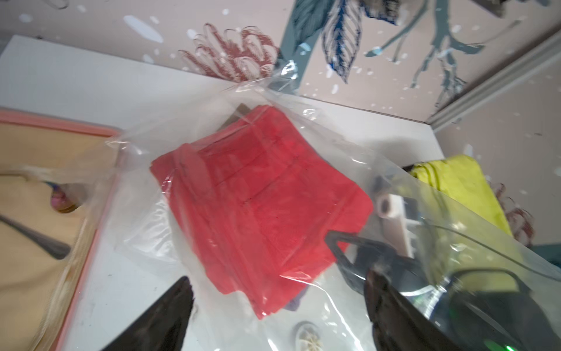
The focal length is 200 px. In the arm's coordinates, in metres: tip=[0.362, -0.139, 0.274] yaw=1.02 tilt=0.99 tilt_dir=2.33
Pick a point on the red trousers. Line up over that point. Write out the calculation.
Red trousers: at (260, 197)
Going straight down, the gripper lands at: (220, 280)
Gap right in the picture ≈ 0.030 m
Gap up in the picture ≈ 0.095 m
Picture right, in the arm's axes = (cos(yaw), sin(yaw)) = (cos(1.02), sin(1.02)) = (0.523, 0.852)
Picture up, in the arm's axes = (-sin(yaw), cos(yaw)) = (-0.852, 0.523)
Move = gap right * picture right + gap up * picture up = 0.030 * (0.523, 0.852) + 0.095 * (-0.852, 0.523) = (-0.065, 0.075) m
New position = tip + move = (0.362, -0.139) + (-0.065, 0.075) = (0.297, -0.064) m
Distance to move = sqrt((-0.065)^2 + 0.075^2) = 0.099 m
Already lined up (within 0.02 m)? 0.099 >= 0.02, so no
